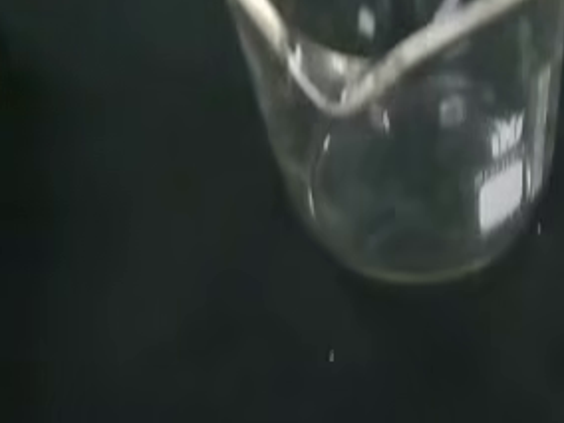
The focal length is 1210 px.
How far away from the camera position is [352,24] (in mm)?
276

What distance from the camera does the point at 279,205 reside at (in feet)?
0.956

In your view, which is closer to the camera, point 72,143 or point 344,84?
point 344,84

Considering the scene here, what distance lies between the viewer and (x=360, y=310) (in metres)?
0.275

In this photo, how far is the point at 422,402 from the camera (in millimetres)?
263

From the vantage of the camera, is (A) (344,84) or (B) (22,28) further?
(B) (22,28)

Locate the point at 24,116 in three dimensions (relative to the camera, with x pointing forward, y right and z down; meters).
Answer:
(0.312, -0.063, -0.023)

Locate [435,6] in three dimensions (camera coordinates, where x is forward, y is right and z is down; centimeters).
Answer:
(27.4, 3.5, -4.6)

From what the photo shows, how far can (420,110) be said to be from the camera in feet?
0.706

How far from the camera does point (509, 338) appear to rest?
0.268m

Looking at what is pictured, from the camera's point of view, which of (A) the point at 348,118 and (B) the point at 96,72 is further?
(B) the point at 96,72

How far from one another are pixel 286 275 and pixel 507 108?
0.077 m

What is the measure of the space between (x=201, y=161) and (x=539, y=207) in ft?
0.271

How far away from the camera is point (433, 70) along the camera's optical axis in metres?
0.205

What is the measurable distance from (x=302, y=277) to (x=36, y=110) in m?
0.083

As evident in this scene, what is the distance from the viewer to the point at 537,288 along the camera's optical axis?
0.272m

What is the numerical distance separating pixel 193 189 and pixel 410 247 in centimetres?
6.1

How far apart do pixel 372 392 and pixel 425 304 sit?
0.024 metres

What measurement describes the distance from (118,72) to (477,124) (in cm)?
12.0

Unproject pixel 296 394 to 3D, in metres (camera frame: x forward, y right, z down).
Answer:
(0.268, 0.003, 0.041)

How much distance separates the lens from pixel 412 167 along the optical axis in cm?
23.3
